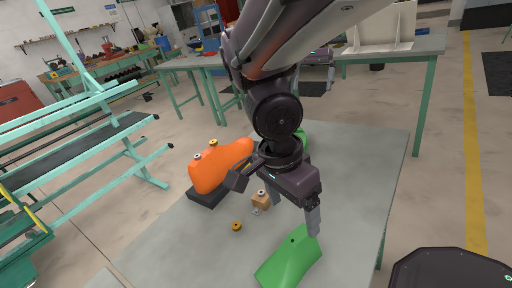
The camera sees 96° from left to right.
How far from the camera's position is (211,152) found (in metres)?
0.675

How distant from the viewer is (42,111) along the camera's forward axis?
166.5 cm

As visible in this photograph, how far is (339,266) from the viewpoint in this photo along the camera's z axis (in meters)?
0.459

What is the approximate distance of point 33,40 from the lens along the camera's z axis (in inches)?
195.58

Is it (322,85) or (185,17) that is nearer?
(322,85)

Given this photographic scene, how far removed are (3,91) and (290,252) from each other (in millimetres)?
6268

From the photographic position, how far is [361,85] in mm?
3060

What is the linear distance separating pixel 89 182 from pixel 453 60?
474.3cm

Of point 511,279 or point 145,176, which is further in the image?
point 145,176

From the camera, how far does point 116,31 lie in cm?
620.2

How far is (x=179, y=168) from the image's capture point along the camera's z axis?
2.354 meters

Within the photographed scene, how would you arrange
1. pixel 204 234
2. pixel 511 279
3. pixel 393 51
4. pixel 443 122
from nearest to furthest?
pixel 204 234, pixel 511 279, pixel 393 51, pixel 443 122

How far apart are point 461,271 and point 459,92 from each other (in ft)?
7.439

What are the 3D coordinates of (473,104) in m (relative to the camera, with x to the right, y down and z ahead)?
(2.041, -0.371, 2.164)

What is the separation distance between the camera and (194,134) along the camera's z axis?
293.2 cm

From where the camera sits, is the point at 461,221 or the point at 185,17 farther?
the point at 185,17

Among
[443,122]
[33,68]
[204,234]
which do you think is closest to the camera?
[204,234]

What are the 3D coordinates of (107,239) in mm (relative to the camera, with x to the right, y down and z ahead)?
(-1129, 726, 1754)

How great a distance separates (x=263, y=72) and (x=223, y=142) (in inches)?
95.00

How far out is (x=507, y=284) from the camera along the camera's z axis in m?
0.805

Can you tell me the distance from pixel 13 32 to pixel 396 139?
708.7cm

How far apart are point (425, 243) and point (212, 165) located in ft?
4.131

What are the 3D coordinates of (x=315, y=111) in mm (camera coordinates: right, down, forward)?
(706, -385, 2735)
